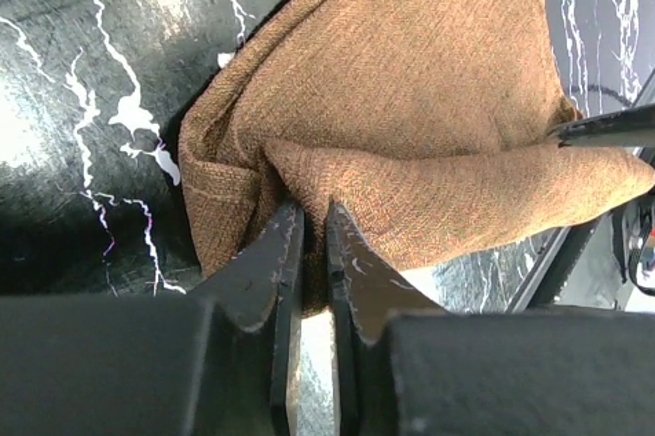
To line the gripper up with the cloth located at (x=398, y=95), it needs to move 1 inch right.
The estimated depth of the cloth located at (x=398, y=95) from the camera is 8 inches.
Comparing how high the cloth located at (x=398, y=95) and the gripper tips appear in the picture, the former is higher.
